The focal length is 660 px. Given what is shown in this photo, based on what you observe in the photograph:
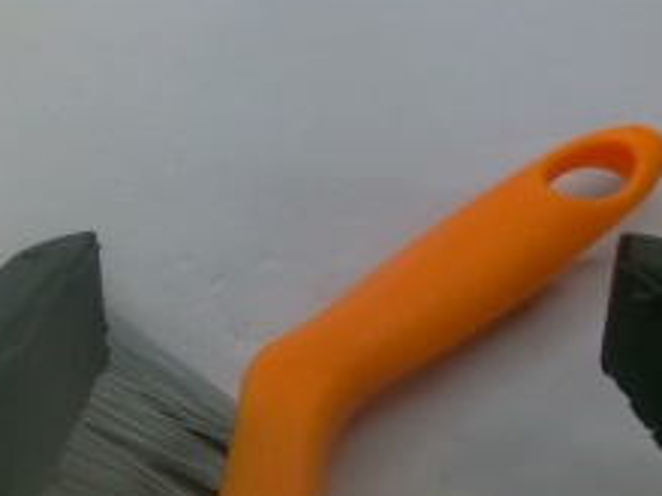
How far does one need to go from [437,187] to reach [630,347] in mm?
87

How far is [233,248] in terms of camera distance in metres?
0.158

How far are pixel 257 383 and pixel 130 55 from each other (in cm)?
13.8

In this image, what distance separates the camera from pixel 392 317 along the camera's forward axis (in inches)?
5.09

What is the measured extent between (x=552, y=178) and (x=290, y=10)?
111 millimetres

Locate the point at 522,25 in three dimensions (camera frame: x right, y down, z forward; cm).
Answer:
(6.1, -7.2, 21.1)

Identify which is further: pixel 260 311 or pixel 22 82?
pixel 22 82

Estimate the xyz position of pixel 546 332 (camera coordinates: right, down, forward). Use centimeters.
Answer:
(4.6, 1.8, 14.4)

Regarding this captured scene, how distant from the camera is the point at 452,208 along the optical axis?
16.5cm

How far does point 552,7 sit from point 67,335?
0.634ft

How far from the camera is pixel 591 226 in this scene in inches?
5.27

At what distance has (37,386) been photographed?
0.246 ft

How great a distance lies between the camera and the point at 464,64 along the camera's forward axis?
0.654 feet

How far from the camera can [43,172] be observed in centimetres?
17.4

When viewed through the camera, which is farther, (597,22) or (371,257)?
(597,22)

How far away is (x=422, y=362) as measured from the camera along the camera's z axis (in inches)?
5.27

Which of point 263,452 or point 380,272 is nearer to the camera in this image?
point 263,452

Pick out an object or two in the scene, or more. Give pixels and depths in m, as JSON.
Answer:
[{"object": "orange-handled brush", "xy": [410, 302], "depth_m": 0.131}]
